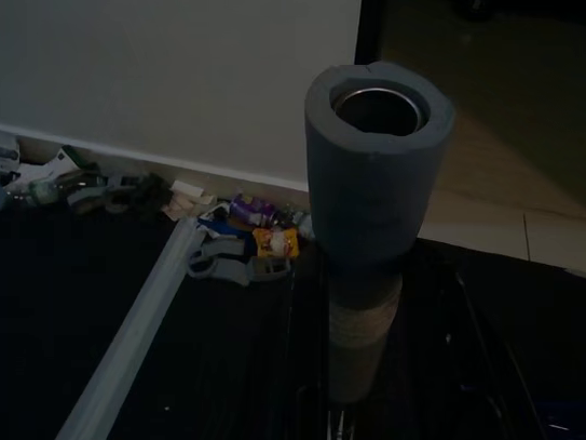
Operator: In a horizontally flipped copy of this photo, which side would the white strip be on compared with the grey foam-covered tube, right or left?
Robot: right
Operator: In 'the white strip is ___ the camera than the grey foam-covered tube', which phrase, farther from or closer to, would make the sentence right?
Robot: farther from
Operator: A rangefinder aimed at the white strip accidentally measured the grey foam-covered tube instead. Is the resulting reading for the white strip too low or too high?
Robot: too low
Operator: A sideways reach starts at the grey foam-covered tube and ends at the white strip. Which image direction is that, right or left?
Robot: left
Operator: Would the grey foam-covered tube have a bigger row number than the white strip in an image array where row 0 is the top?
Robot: no
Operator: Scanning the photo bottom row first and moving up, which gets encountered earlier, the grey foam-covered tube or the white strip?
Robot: the white strip
